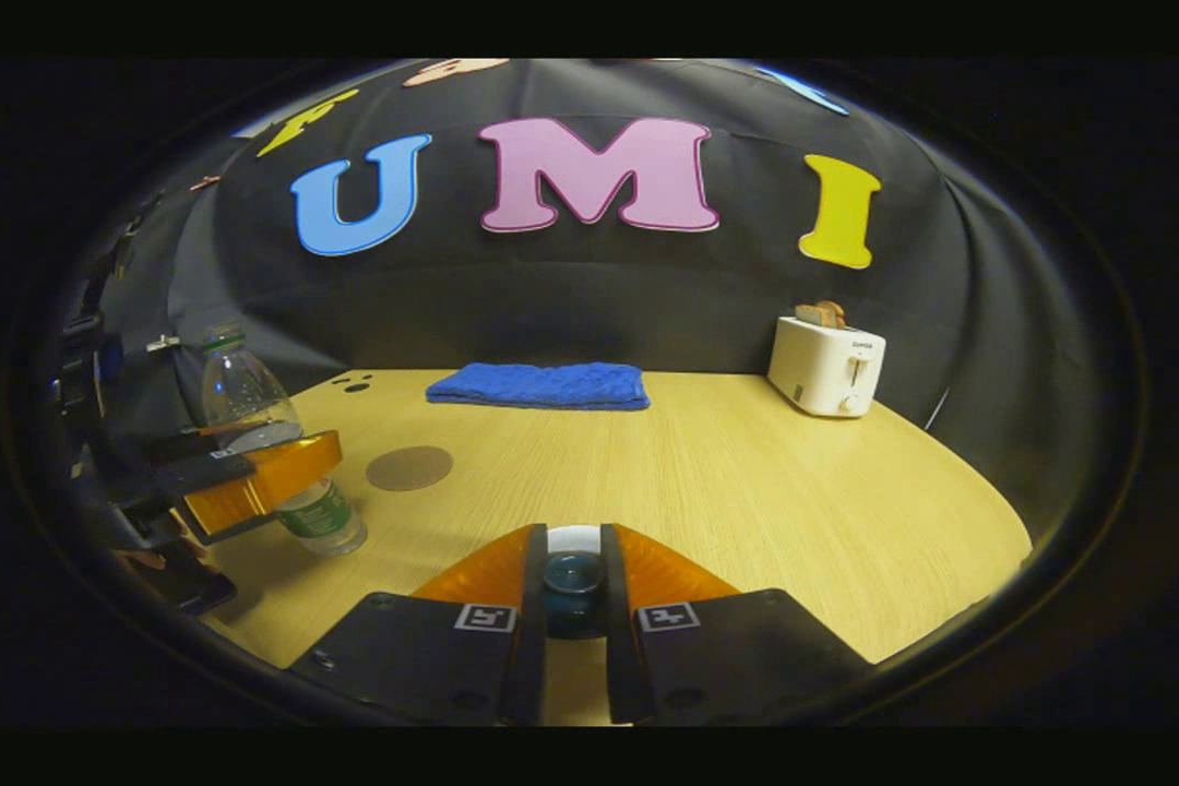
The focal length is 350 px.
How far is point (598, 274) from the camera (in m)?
0.59
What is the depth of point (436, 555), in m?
0.25
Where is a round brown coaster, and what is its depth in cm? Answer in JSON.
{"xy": [412, 467], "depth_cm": 37.8}
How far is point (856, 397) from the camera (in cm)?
43.5
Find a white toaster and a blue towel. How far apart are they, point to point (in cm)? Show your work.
White toaster: pixel (824, 364), depth ≈ 44.3 cm
Blue towel: pixel (592, 385), depth ≈ 58.9 cm
Offset across the image ≈ 36.5 cm
Depth offset = 58.9 − 44.3 = 14.6 cm
Total distance = √(offset across the image² + depth offset²) = √(36.5² + 14.6²) = 39.3 cm
